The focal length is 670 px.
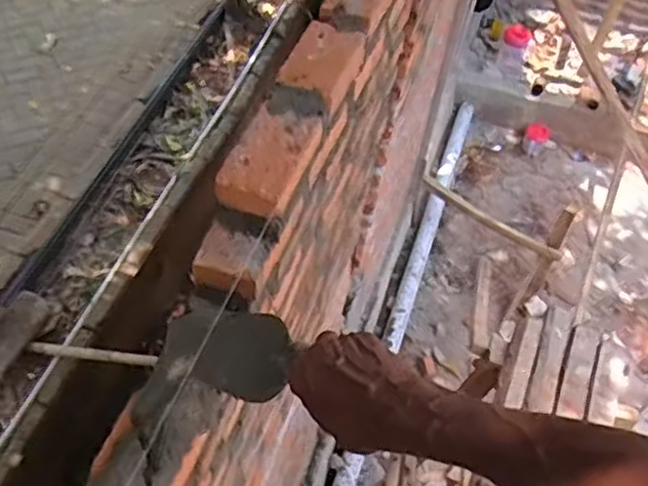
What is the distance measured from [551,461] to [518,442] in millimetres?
22

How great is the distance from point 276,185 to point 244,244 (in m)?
0.076

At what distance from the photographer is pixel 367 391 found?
49.2 centimetres

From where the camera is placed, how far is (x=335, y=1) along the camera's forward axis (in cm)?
97.0

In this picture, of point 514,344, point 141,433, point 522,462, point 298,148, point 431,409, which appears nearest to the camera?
point 522,462

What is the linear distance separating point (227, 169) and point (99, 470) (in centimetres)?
33.8

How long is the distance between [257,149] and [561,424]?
47.0 centimetres

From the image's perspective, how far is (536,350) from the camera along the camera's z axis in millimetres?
1517

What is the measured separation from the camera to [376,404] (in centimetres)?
48.5

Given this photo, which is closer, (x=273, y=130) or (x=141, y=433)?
(x=141, y=433)

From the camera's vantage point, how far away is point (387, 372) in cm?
50.6

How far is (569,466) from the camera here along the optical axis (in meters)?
0.401

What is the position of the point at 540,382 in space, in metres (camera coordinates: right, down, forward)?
(0.482, 0.310, 1.491)

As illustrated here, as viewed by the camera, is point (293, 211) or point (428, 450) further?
point (293, 211)

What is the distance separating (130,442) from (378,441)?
0.288 meters

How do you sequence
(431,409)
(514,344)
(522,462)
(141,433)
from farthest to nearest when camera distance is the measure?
(514,344) > (141,433) > (431,409) > (522,462)

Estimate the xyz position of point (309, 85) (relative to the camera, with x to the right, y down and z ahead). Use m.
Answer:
(-0.018, -0.202, 0.854)

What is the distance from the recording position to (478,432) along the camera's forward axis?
1.429ft

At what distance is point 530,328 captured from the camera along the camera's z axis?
1.545m

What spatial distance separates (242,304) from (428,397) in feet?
1.098

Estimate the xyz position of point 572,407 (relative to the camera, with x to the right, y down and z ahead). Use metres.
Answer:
(0.547, 0.362, 1.472)

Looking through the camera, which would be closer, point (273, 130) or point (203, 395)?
point (203, 395)

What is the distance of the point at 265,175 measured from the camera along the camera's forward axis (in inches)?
29.27
